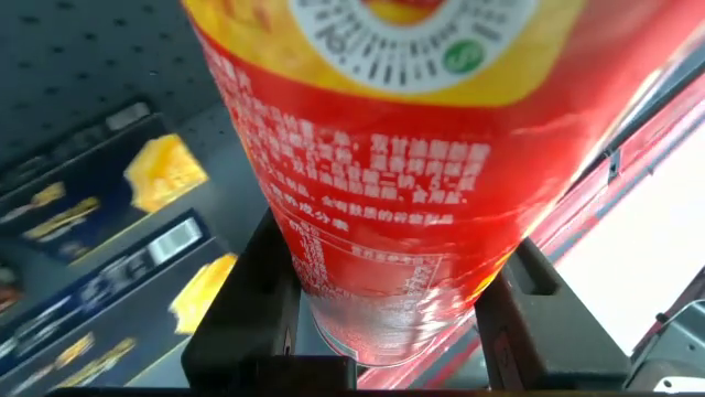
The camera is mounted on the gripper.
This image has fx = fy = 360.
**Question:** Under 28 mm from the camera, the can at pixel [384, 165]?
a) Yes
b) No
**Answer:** b

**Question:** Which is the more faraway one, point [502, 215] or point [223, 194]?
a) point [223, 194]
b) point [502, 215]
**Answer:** a

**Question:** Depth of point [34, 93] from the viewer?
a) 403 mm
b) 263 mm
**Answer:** b

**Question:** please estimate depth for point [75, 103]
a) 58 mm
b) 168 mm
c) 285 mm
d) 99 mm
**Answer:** c

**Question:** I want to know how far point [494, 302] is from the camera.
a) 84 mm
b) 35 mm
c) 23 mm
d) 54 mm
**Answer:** a

